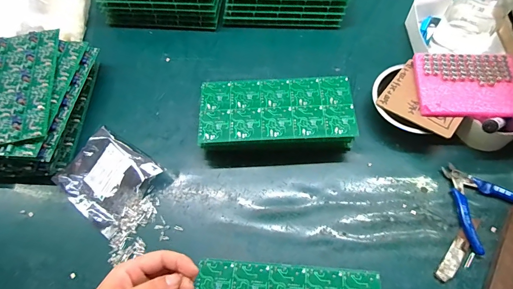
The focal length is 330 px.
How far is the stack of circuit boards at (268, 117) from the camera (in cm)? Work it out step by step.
Endpoints: (198, 114), (355, 112)
Actual span ≈ 24.1 cm
Span in the image = sqrt((355 - 198)^2 + (114 - 112)^2) = 157 px
Distance from the camera = focal length * actual span / span in the image = 330 * 24.1 / 157 = 50.7 cm
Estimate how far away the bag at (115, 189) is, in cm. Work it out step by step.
Endpoints: (74, 158), (141, 220)
Actual span ≈ 13.4 cm
Span in the image = sqrt((141 - 74)^2 + (220 - 158)^2) = 91 px
Distance from the camera = focal length * actual span / span in the image = 330 * 13.4 / 91 = 48.6 cm
